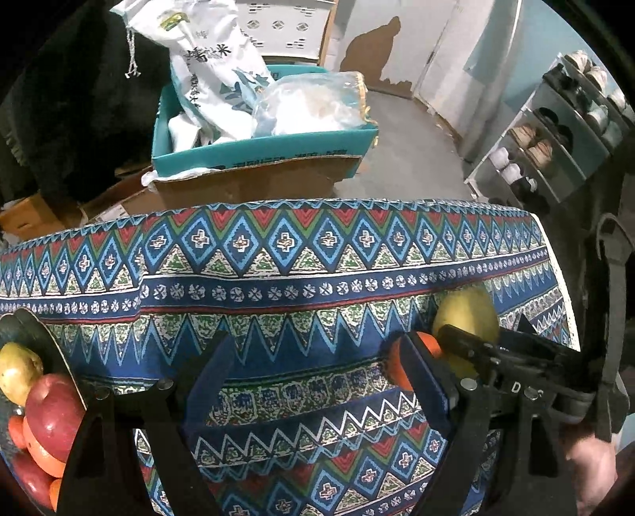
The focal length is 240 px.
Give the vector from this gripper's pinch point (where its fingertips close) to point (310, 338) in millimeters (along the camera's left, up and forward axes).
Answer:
(4, -19, 49)

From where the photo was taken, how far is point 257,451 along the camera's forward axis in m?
0.126

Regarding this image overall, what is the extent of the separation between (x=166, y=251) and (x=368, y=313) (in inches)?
6.71

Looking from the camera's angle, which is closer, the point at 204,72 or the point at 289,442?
the point at 289,442

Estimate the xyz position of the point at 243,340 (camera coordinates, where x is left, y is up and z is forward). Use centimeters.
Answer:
(5.0, -5.1, 16.0)

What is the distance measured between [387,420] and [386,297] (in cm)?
10.9

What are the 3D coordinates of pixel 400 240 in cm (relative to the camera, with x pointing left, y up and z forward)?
(-8.1, 2.6, 22.4)

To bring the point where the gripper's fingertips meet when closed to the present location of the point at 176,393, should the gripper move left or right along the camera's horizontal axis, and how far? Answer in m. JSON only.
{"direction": "left", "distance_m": 0.048}

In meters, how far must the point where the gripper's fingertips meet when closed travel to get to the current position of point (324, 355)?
0.057

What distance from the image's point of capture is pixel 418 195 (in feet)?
2.788

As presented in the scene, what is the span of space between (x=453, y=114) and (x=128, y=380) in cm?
180.1

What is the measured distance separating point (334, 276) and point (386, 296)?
0.051m

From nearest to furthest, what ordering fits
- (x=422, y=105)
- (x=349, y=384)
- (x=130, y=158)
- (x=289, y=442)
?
1. (x=289, y=442)
2. (x=349, y=384)
3. (x=130, y=158)
4. (x=422, y=105)

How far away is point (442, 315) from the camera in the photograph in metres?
0.178

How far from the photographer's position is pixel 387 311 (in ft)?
0.678

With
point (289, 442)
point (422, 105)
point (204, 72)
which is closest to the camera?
point (289, 442)

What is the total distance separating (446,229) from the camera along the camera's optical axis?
24.4 centimetres

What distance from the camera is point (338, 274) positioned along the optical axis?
0.668ft

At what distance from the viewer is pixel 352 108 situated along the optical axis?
1.042 ft

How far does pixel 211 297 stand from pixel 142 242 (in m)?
0.088

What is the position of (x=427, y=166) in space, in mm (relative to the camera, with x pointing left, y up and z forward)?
(-511, 465, 966)

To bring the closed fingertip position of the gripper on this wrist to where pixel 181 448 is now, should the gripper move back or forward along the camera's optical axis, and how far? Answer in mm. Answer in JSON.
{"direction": "back", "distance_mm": 86}

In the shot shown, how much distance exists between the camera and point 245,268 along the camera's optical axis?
0.181 metres

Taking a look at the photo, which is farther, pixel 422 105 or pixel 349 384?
pixel 422 105

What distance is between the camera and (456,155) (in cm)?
110.8

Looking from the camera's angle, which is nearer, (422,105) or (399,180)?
(399,180)

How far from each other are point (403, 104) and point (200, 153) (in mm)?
1531
